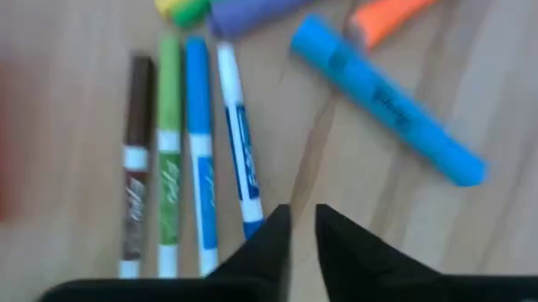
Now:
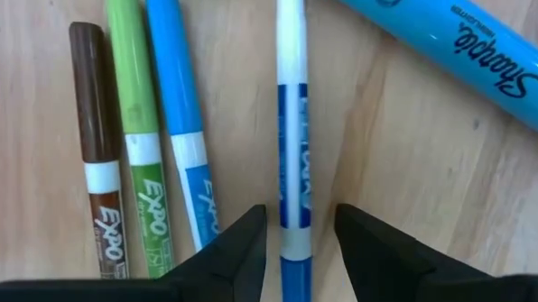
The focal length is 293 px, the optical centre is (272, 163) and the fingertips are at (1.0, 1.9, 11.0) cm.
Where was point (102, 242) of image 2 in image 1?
[129, 205]
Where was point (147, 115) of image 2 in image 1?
[175, 117]
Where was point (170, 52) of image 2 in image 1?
[198, 83]
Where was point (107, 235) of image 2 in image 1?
[134, 201]
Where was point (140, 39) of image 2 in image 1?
[177, 69]
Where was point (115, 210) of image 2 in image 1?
[141, 183]
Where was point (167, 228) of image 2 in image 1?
[177, 199]
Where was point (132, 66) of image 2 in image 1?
[170, 85]
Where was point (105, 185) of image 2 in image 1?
[138, 163]
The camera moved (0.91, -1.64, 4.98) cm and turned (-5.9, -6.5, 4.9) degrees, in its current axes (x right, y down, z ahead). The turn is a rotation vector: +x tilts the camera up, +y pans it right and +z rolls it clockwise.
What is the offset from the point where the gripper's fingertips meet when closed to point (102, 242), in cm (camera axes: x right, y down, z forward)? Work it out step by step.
Same point in image 1: (129, 205)
Lens distortion: small
Without the rotation = (129, 205) rotated by (5.9, 6.5, -4.9) degrees = (172, 183)
Disparity in x = 172 - 102 = 70 px
Pixels from centre = 172 - 272 = -100 px
Depth = (focal length * move right - pixels from centre * move ahead) / disparity = (293 * 0.91 - (-100) * 4.98) / 70 = (266.63 - (-498)) / 70 = 764.63 / 70 = 10.9 cm
Right of the camera = (x - centre x) * depth / focal length = (102 - 272) * 10.9 / 293 = -6.3 cm
Down from the camera = (y - centre y) * depth / focal length = (242 - 163) * 10.9 / 293 = 2.9 cm
From the fingertips = (right, down, depth) - fingertips = (-6.3, 2.9, 10.9) - (1.0, 1.9, 11.0) = (-7.3, 1.0, -0.1) cm
Between the fingers? no
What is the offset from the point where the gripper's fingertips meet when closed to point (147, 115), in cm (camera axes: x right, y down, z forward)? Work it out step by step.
Same point in image 1: (175, 117)
Lens distortion: small
Without the rotation = (175, 117) rotated by (5.9, 6.5, -4.9) degrees = (204, 94)
Disparity in x = 204 - 147 = 57 px
Pixels from centre = 204 - 272 = -68 px
Depth = (focal length * move right - pixels from centre * move ahead) / disparity = (293 * 0.91 - (-68) * 4.98) / 57 = (266.63 - (-338.64)) / 57 = 605.27 / 57 = 10.6 cm
Right of the camera = (x - centre x) * depth / focal length = (147 - 272) * 10.6 / 293 = -4.5 cm
Down from the camera = (y - centre y) * depth / focal length = (115 - 163) * 10.6 / 293 = -1.7 cm
From the fingertips = (right, down, depth) - fingertips = (-4.5, -1.7, 10.6) - (1.0, 1.9, 11.0) = (-5.5, -3.6, -0.4) cm
Between the fingers? no
